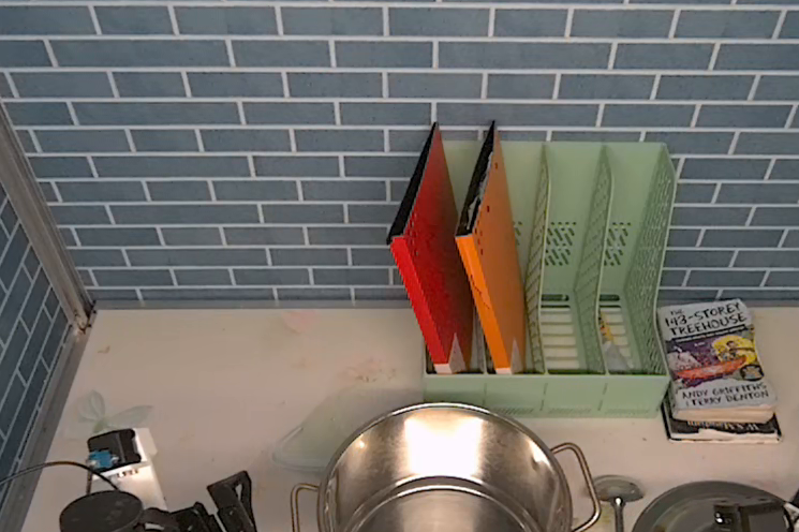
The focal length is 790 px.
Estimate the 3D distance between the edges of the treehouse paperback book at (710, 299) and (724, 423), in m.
0.207
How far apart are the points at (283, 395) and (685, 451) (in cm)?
56.1
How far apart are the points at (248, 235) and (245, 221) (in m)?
0.023
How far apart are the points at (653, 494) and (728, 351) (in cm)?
25.3
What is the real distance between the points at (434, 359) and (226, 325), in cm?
37.5
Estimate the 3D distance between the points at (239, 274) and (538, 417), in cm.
51.5
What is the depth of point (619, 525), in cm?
94.8
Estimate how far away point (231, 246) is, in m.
1.181
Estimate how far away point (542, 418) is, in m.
1.085
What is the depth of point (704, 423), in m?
1.070
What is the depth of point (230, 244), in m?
1.181
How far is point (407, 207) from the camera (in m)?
0.908
